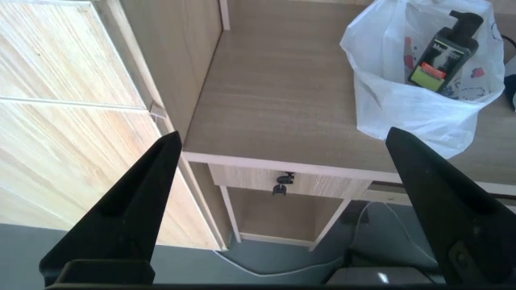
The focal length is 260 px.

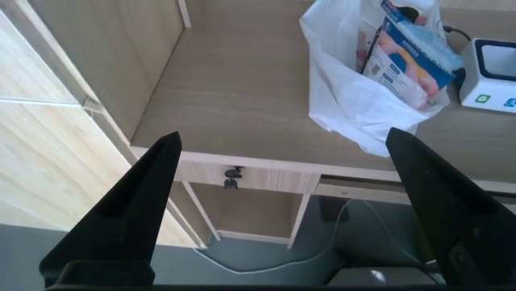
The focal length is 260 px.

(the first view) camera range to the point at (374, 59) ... 48 centimeters.
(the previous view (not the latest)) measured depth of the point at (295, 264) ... 96 centimeters.
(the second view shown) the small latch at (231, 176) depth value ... 45 centimeters.
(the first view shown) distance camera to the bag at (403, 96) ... 36 centimeters.
